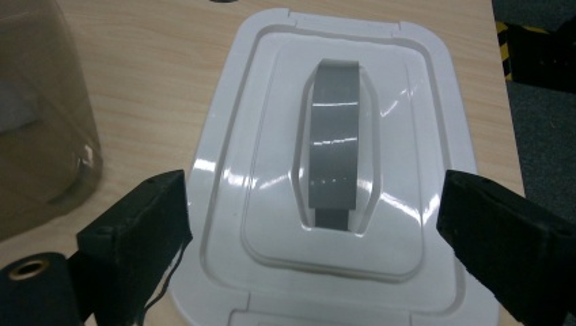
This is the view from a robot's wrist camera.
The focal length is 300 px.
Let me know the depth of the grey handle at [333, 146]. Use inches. 5.8 in
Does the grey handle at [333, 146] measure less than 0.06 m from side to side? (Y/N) Y
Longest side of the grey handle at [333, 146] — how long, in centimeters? 9.6 cm
